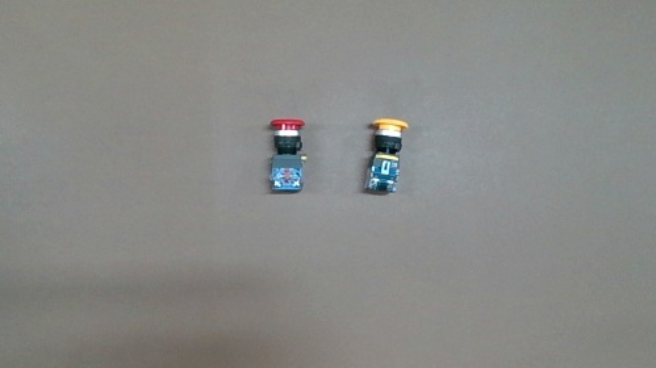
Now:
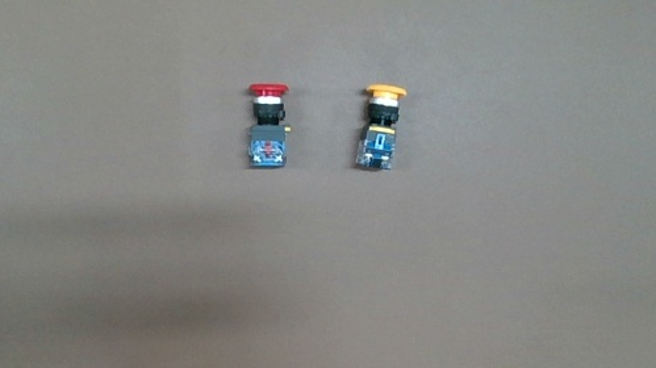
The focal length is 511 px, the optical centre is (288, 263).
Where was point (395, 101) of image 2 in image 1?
[398, 133]
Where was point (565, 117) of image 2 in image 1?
[552, 145]
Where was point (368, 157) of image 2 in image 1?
[375, 181]
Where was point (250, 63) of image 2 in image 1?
[271, 102]
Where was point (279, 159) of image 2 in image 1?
[296, 184]
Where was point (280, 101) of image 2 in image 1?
[297, 134]
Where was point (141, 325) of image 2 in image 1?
[171, 335]
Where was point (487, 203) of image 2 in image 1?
[484, 222]
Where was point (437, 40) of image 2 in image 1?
[434, 80]
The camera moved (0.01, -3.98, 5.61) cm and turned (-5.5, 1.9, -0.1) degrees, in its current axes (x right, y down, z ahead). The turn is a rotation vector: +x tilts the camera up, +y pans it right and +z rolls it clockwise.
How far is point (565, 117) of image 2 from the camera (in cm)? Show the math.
Match in image 1: (552, 145)
Lens distortion: small
With the camera's turn undone = (552, 145) rotated by (5.5, -1.9, 0.1) degrees = (538, 95)
Shift in x = 538 - 565 = -27 px
Pixels from centre = 538 - 288 = 250 px
Depth = (focal length * move right - pixels from centre * move ahead) / shift = (511 * 0.01 - 250 * 5.61) / (-27) = (5.11 - 1402.5) / (-27) = -1397.39 / (-27) = 51.8 cm
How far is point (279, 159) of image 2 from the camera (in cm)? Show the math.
Match in image 1: (296, 184)
Lens distortion: small
With the camera's turn undone = (296, 184) rotated by (5.5, -1.9, 0.1) degrees = (279, 133)
Shift in y = 133 - 159 = -26 px
Pixels from centre = 133 - 263 = -130 px
Depth = (focal length * move down - pixels from centre * move ahead) / shift = (511 * (-3.98) - (-130) * 5.61) / (-26) = (-2033.78 - (-729.3)) / (-26) = -1304.48 / (-26) = 50.2 cm
